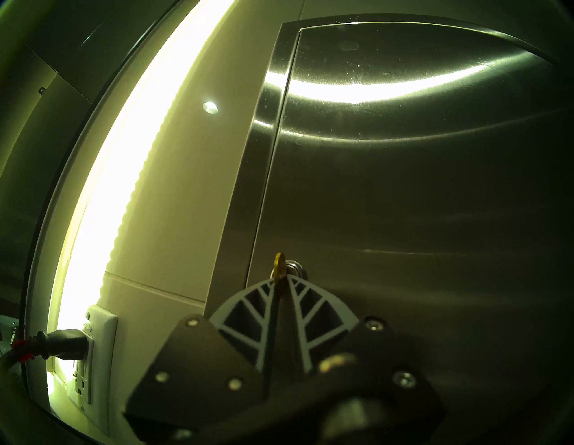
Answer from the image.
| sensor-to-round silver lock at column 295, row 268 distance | 132 mm |
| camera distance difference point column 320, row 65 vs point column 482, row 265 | 87 mm |
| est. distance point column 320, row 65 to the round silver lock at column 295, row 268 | 186 mm |
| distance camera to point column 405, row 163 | 137 mm |
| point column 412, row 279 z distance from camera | 114 mm |
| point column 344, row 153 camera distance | 152 mm |
